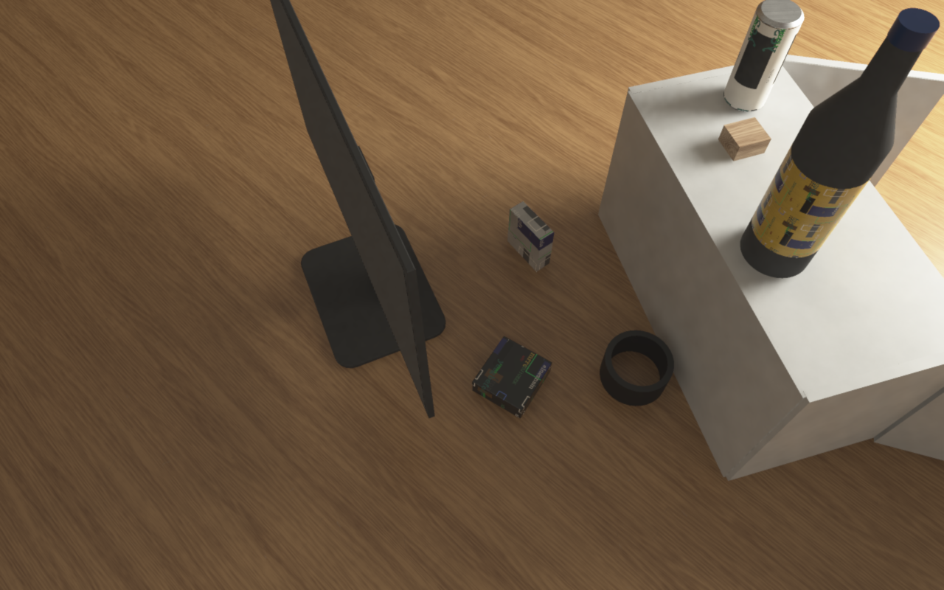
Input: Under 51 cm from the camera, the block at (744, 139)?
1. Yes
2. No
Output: 2. No
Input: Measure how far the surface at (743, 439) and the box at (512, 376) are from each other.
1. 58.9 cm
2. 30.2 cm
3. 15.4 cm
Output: 2. 30.2 cm
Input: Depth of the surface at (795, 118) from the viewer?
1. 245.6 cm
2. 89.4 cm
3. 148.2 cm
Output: 2. 89.4 cm
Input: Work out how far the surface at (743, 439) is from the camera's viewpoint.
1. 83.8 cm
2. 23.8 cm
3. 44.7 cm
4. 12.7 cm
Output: 1. 83.8 cm
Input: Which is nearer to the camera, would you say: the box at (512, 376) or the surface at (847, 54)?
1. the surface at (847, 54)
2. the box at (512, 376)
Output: 2. the box at (512, 376)
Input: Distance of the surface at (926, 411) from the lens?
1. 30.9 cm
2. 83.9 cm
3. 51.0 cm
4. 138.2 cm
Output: 2. 83.9 cm
